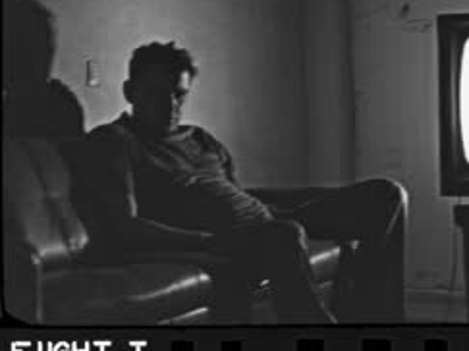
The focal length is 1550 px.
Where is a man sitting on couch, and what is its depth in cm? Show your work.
Pixel: (219, 213)
Edge pixels: (99, 128), (400, 294)
Apparent span = sqrt((400 - 99)**2 + (294 - 128)**2) = 344 px
Physical span ~ 83.0 cm
Distance = focal length * physical span / apparent span = 1550 * 83.0 / 344 = 374.0 cm
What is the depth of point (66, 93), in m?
3.695
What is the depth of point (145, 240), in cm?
373.2
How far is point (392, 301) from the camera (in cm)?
378.5
